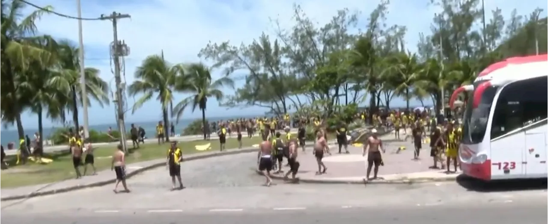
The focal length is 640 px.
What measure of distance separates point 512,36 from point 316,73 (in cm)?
2432

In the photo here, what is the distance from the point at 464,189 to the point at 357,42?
1185 inches

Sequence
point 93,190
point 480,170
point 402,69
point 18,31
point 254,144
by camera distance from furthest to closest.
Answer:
1. point 402,69
2. point 254,144
3. point 18,31
4. point 93,190
5. point 480,170

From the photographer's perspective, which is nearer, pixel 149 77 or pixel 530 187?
pixel 530 187

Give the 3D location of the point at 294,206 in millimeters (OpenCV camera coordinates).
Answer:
(457, 2122, 14484)

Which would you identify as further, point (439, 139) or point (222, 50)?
point (222, 50)

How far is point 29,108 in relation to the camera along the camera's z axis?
36281 mm

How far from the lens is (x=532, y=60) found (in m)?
15.5

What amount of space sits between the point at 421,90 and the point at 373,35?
881 cm

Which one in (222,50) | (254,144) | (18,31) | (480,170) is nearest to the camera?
(480,170)

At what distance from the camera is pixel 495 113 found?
1504 centimetres

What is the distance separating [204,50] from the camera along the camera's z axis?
59188mm

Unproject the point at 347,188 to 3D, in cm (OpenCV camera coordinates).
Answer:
(201, 210, 1767)

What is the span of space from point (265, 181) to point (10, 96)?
707 inches

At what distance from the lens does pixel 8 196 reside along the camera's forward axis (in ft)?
59.8

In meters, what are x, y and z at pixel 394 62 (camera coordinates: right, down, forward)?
(9.09, -3.71, 48.41)

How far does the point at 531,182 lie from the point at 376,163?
406 cm

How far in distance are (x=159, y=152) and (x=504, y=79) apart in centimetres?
2293

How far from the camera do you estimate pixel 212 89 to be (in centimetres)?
4769

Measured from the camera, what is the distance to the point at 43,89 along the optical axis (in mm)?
35656

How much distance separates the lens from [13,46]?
2950 centimetres

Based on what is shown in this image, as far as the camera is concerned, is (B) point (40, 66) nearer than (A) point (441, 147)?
No

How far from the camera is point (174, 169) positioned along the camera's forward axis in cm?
1880
